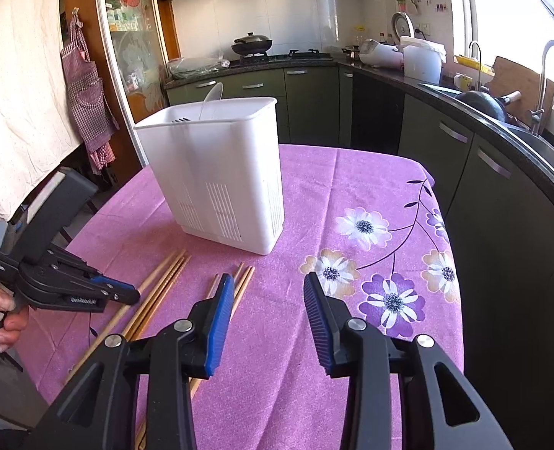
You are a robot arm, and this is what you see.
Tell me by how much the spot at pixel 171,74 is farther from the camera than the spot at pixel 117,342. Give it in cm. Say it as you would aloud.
One hundred thirty-nine centimetres

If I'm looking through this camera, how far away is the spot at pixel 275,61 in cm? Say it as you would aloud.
One hundred forty-one centimetres

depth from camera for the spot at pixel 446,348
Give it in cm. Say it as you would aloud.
Sixteen centimetres

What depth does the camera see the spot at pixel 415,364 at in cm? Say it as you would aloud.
Six centimetres

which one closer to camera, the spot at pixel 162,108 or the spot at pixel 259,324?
The spot at pixel 259,324

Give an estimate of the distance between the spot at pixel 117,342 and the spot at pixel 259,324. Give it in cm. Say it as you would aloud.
Sixteen centimetres

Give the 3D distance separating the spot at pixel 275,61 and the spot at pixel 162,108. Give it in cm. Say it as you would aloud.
Eighty-nine centimetres

